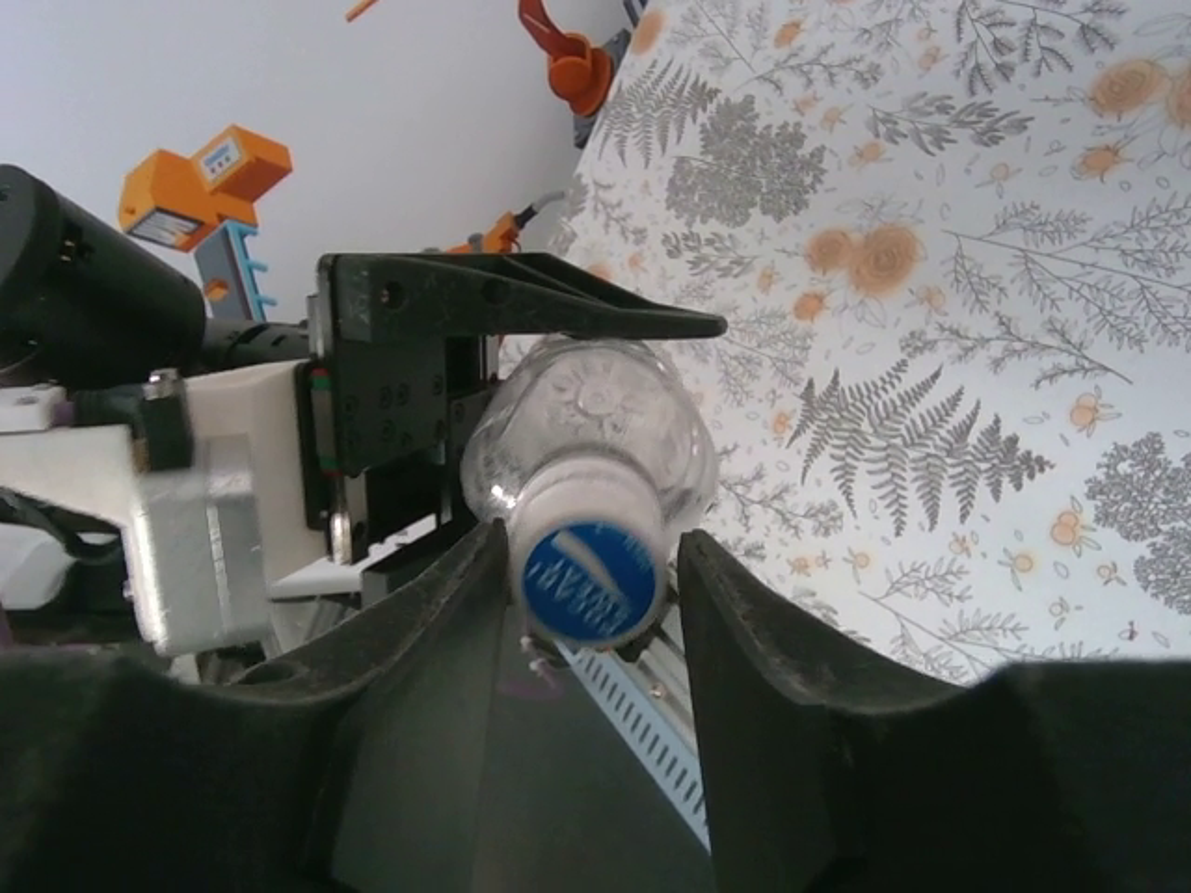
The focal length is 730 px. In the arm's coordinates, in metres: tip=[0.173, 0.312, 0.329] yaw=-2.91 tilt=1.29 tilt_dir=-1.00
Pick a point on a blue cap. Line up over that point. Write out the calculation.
Blue cap: pixel (588, 577)
Where the gripper would land: (1081, 600)
Error right in the image ≈ 0.014 m (measured parallel to the ground, though from here the point appears left of the landing spot)
Error up in the image ≈ -0.010 m (measured parallel to the ground, though from here the point appears above the landing spot)
Image right, in the arm's axes = (cos(yaw), sin(yaw)) = (cos(-2.91), sin(-2.91)) = (-0.973, -0.230)
Image up, in the arm's axes = (-sin(yaw), cos(yaw)) = (0.230, -0.973)
Move = error right × image right + error up × image up = 0.014 × (-0.973, -0.230) + (-0.010) × (0.230, -0.973) = (-0.016, 0.007) m
Target = tip + move = (0.173, 0.312) + (-0.016, 0.007) = (0.157, 0.319) m
Distance to move = √((-0.016)² + 0.007²) = 0.017 m
Lined up to begin with (within 0.02 m)? 0.017 < 0.02, so yes
